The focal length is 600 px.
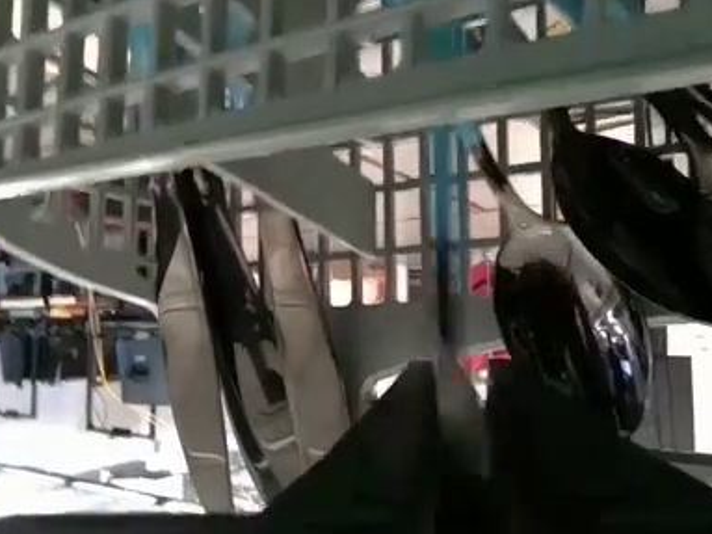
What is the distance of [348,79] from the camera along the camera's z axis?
0.079 metres

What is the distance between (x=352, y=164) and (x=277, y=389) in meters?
0.067

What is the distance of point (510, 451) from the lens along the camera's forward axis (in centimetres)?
8.0

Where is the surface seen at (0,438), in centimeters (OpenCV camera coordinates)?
(-268.1, 129.9, 468.4)

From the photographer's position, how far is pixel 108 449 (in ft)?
16.012

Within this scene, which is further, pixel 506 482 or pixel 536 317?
pixel 536 317

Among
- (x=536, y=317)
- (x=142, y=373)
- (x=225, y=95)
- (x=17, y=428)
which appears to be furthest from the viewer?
(x=17, y=428)

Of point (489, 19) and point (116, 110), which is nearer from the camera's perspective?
point (489, 19)

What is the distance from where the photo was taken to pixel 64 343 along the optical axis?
4353mm

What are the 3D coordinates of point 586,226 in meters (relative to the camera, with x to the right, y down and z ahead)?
(0.047, -0.008, 0.119)

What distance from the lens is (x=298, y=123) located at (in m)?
0.083

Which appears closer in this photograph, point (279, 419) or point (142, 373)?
point (279, 419)

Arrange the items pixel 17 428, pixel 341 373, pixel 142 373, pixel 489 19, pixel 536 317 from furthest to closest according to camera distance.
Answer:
pixel 17 428 > pixel 142 373 > pixel 341 373 > pixel 536 317 > pixel 489 19

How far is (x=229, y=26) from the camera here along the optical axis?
91 millimetres

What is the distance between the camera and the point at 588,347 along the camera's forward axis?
123mm

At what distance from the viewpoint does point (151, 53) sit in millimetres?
96

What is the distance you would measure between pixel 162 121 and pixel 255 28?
0.021 metres

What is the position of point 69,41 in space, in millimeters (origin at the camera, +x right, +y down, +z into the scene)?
(-48, -38, 104)

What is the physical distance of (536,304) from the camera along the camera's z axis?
130mm

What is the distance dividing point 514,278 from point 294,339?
66mm

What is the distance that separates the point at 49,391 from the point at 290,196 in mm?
5205

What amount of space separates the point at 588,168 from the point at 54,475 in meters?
5.499

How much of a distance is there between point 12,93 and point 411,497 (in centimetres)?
10.1
